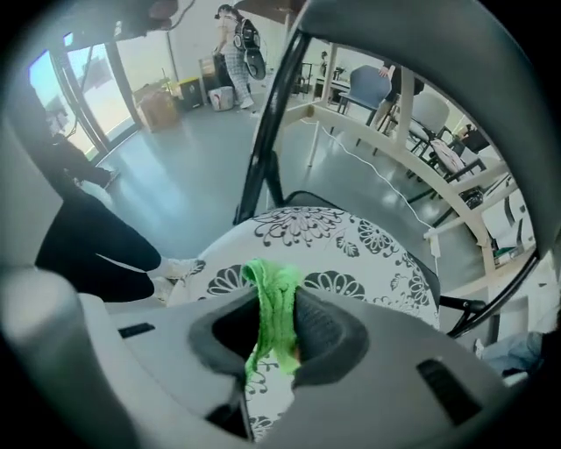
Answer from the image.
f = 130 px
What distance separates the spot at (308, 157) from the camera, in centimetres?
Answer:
95.3 cm
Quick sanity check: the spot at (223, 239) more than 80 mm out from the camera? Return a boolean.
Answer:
true
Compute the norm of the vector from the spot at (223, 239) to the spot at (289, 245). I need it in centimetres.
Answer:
8.1 cm
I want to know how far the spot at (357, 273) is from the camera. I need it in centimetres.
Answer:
16.0 cm
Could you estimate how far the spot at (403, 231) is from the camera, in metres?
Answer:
0.683 m
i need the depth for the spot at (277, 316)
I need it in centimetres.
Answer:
8.3 cm
